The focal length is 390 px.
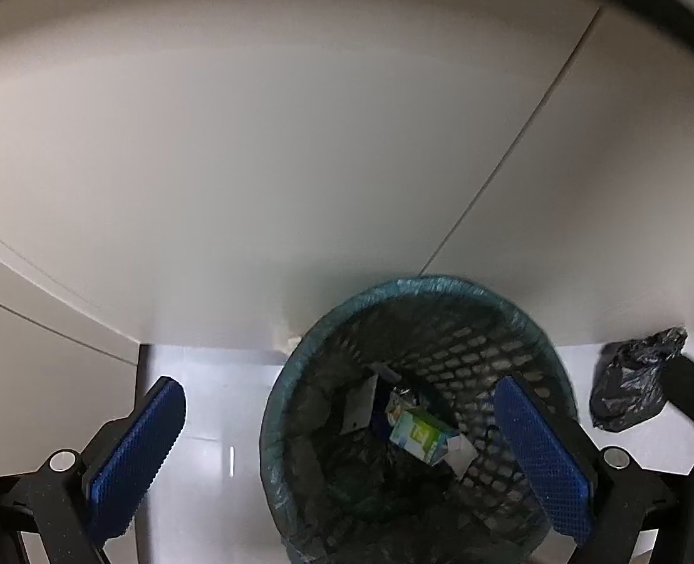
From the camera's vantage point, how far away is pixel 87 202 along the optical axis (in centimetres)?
21.2

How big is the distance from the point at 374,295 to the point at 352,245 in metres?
0.054

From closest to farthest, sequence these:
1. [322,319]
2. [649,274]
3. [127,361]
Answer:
[322,319], [649,274], [127,361]

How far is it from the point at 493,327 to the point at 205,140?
0.984 ft

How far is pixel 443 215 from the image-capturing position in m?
0.243

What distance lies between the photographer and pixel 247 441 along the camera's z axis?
72.3 centimetres

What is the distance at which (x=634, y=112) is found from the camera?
13.5 cm

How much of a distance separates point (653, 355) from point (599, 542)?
97.6cm

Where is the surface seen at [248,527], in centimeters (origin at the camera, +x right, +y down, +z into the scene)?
(-20.0, 50.9, 66.1)

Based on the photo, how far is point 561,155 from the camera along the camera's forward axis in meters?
0.176

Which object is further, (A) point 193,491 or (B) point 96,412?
(A) point 193,491

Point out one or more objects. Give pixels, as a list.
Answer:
- mesh bin [414,429]

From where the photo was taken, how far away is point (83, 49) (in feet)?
0.343

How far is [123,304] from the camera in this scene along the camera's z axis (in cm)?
44.0

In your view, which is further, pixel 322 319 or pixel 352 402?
pixel 352 402

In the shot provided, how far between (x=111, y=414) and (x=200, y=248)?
1.530 feet

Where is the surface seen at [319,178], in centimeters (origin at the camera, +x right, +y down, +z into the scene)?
(-1.5, -5.7, 20.6)

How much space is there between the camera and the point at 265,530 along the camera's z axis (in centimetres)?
66.2
